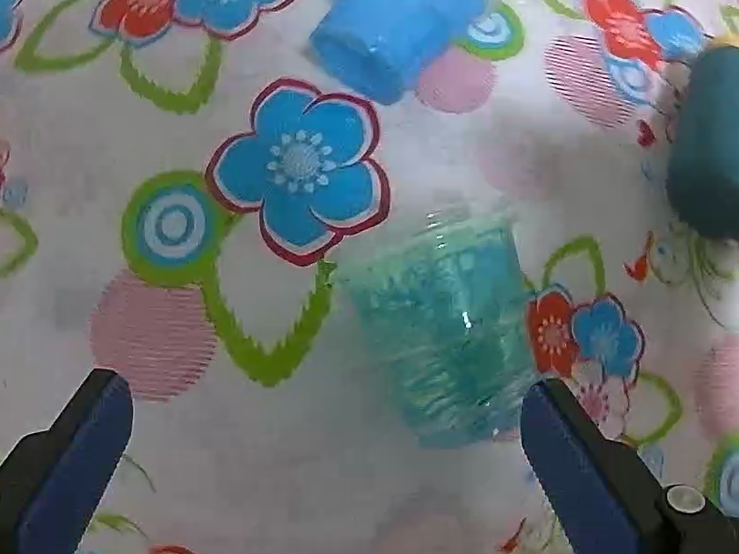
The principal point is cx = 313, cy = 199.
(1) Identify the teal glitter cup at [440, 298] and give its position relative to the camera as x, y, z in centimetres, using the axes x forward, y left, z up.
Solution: (17.9, -3.9, -2.4)
